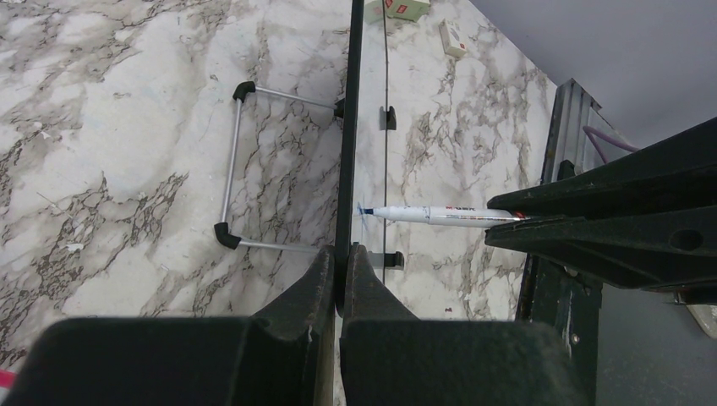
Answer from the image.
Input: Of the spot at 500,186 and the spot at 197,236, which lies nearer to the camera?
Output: spot at 197,236
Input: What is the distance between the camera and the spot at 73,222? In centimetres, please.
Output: 25.3
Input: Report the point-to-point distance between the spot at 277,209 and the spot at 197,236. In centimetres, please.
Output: 7.1
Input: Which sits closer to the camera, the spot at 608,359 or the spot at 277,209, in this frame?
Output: spot at 277,209
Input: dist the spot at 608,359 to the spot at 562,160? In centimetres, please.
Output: 30.0
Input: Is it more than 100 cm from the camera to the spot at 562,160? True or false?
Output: false
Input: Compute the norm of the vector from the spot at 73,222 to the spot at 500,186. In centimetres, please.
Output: 46.1
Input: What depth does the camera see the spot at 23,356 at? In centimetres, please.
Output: 21.9
